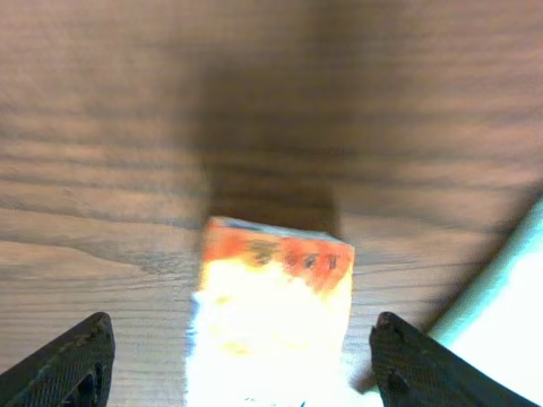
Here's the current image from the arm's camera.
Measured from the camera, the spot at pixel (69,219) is 16.2 cm away.
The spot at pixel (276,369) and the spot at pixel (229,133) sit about 9.6 cm from each other.
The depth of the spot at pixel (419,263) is 16.1 cm.
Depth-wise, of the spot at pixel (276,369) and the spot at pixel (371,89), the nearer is the spot at pixel (276,369).
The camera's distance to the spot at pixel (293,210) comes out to 16.1 cm.
